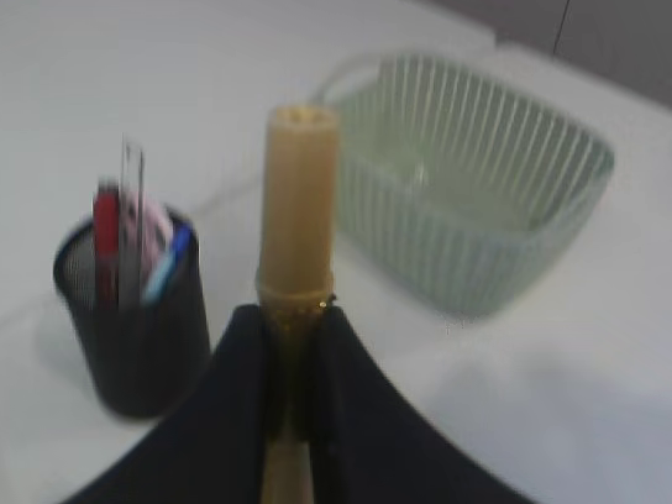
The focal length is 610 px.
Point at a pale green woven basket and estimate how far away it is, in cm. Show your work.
Position in the image: (470, 180)
Edges: (385, 264), (499, 80)
Apparent size = √((499 − 385)² + (264 − 80)²) = 216 px
True size ≈ 15.8 cm
Distance from the camera = focal length × true size ÷ apparent size = 610 × 15.8 ÷ 216 = 44.6 cm
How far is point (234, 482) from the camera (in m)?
0.065
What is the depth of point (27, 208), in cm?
48.4
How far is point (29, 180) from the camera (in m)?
0.507
